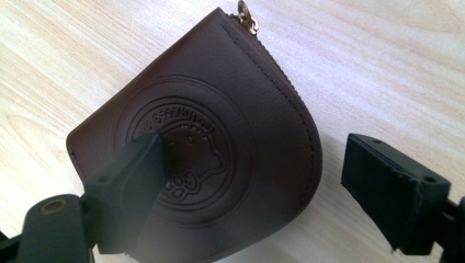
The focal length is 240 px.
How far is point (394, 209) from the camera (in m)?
0.068
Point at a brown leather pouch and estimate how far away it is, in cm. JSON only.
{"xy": [212, 95], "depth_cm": 8.9}
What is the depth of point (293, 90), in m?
0.084
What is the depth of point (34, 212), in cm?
5.9
